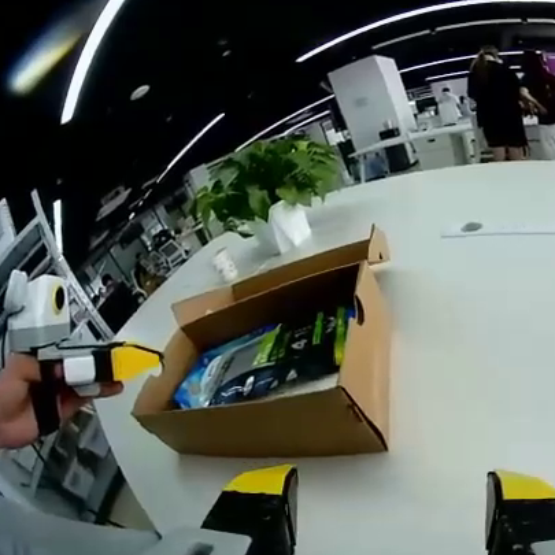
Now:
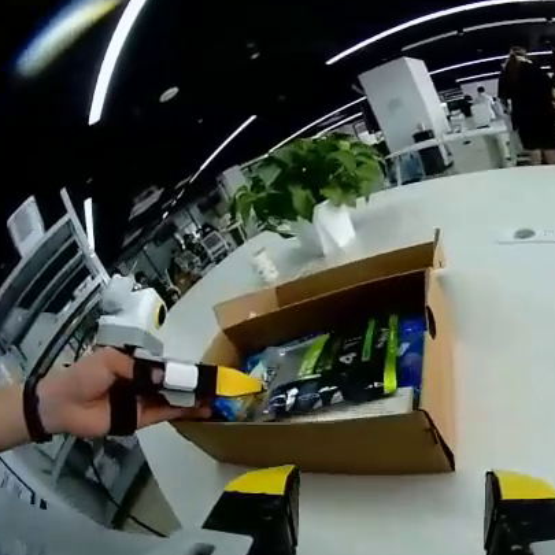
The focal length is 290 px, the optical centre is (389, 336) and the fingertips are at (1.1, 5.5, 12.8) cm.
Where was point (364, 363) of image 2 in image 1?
[314, 346]
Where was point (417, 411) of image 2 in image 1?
[337, 388]
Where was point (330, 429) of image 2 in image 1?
[266, 409]
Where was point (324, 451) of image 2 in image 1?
[263, 433]
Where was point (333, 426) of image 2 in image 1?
[268, 406]
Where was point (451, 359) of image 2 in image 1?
[388, 348]
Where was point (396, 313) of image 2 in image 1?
[342, 304]
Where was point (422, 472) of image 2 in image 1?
[357, 452]
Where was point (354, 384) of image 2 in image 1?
[307, 366]
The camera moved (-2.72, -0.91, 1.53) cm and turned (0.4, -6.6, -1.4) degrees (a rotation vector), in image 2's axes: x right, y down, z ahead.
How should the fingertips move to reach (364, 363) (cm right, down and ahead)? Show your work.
Match in image 1: (314, 346)
Lens distortion: too large to triangulate
Estimated depth ≈ 23.4 cm
Right of the camera = (x - centre x) * depth / focal length = (364 - 389) * 23.4 / 290 = -2.0 cm
Down from the camera = (y - centre y) * depth / focal length = (363 - 336) * 23.4 / 290 = 2.2 cm
Offset = (right, down, depth) - fingertips = (-2.0, 2.2, 23.4) - (1.1, 5.5, 12.8) = (-3.1, -3.3, 10.6) cm
Between the fingers? no
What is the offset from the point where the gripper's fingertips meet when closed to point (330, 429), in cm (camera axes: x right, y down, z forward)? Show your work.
Match in image 1: (266, 409)
Lens distortion: too large to triangulate
Estimated depth ≈ 17.4 cm
Right of the camera ≈ -3.7 cm
Down from the camera ≈ 5.9 cm
Offset = (right, down, depth) - fingertips = (-3.7, 5.9, 17.4) - (1.1, 5.5, 12.8) = (-4.8, 0.4, 4.6) cm
Between the fingers? no
